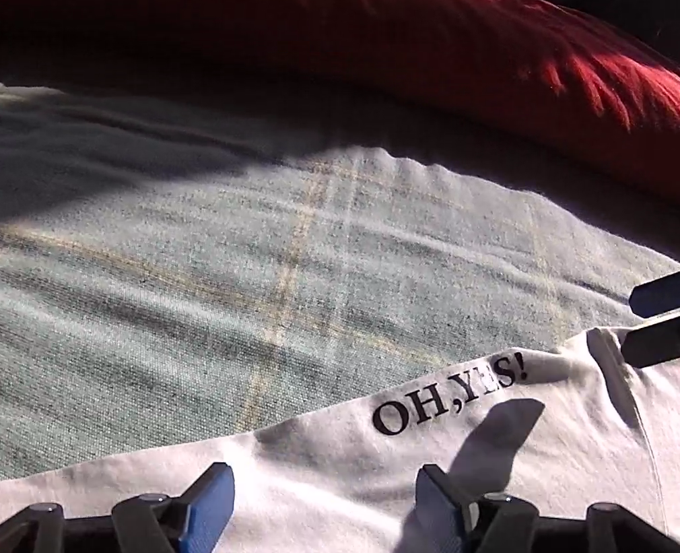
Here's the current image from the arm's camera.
Between the spot at pixel column 411, row 39 and the spot at pixel column 633, row 486, what's closest to the camera?
a: the spot at pixel column 633, row 486
b: the spot at pixel column 411, row 39
a
Tell me the distance from the viewpoint to the spot at pixel column 202, row 131.
a: 68.9 centimetres
b: 34.9 centimetres
b
The spot at pixel column 327, row 364 — depth?
a: 22.1 centimetres
b: 12.2 centimetres
a
So how far away from us is the spot at pixel column 186, row 321 in this picture?
a: 13.2 centimetres
b: 36.7 centimetres
c: 22.0 centimetres
c
